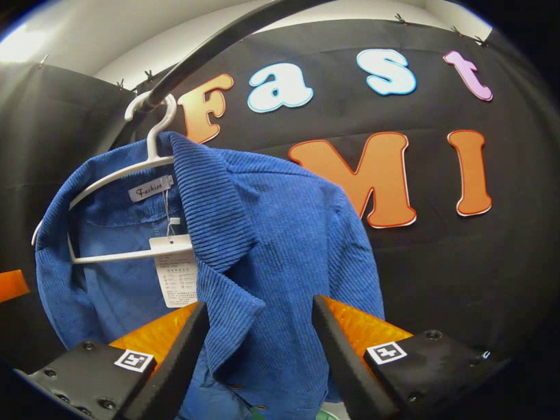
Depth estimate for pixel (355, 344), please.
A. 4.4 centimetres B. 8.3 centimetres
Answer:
B
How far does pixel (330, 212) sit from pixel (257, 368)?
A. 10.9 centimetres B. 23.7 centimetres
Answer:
B
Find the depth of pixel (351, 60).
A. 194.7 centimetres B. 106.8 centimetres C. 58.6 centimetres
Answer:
C
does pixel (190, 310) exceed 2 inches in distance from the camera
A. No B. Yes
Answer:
B
